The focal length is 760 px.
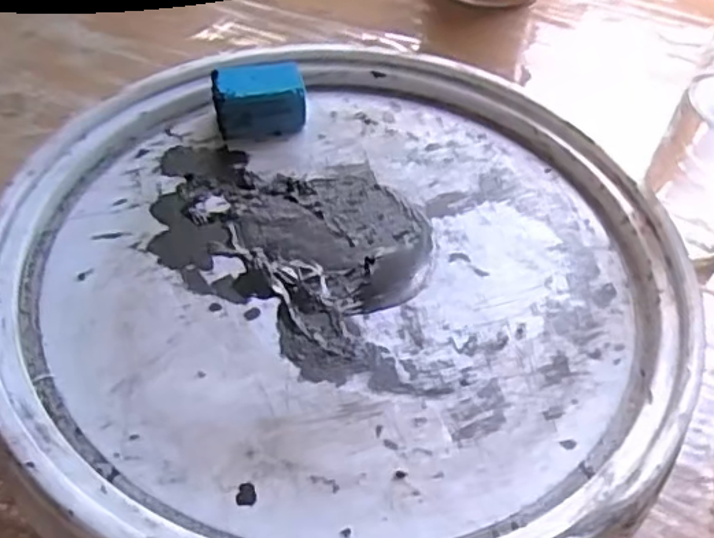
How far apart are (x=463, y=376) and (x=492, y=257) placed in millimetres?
67

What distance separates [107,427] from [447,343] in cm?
13.3

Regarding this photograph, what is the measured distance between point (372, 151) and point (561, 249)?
10.6 cm

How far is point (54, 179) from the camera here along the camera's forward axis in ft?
1.139

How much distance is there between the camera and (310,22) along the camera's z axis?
19.78 inches

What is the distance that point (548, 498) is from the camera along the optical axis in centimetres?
26.8

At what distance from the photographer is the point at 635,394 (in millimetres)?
300

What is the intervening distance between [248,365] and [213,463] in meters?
0.043

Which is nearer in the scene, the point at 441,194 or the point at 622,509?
the point at 622,509

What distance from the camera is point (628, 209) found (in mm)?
358

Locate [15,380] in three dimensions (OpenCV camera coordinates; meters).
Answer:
(-0.122, 0.040, 0.274)

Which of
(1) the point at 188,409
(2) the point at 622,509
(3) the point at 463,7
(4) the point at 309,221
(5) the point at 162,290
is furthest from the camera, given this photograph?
(3) the point at 463,7

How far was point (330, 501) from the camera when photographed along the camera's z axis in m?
0.261

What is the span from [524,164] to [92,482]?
0.252m

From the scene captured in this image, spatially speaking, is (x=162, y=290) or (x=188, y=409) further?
(x=162, y=290)

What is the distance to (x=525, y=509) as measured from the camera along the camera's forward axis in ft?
0.870

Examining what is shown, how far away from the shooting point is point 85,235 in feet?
1.101

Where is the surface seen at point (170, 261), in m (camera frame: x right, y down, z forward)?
(-0.080, -0.003, 0.328)

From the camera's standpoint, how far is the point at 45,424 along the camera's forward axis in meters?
0.264

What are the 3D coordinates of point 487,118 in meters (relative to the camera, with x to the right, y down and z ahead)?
(0.070, -0.081, 0.410)

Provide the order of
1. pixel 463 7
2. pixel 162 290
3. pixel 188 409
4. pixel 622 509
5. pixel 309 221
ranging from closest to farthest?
pixel 622 509 → pixel 188 409 → pixel 162 290 → pixel 309 221 → pixel 463 7

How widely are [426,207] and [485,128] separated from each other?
73 millimetres

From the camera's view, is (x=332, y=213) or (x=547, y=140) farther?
(x=547, y=140)
